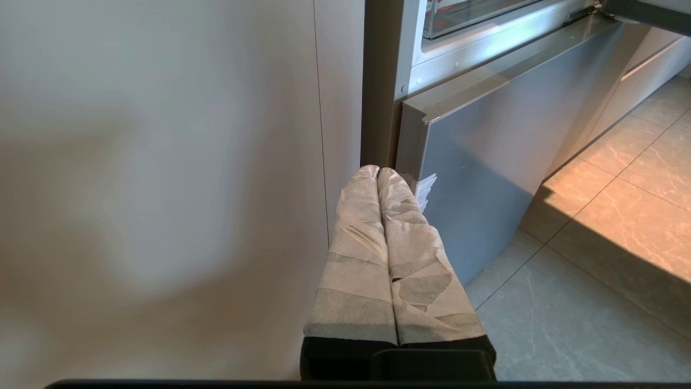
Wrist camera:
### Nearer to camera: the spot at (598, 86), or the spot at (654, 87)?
The spot at (598, 86)

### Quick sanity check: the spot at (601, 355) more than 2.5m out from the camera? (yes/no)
No

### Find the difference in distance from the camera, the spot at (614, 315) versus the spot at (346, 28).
About 0.713m

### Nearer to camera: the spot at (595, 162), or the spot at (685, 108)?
The spot at (595, 162)

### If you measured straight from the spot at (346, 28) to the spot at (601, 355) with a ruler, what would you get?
About 1.170m

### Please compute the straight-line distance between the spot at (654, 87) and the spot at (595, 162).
About 0.614m

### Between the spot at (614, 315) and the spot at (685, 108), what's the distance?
About 1.426m

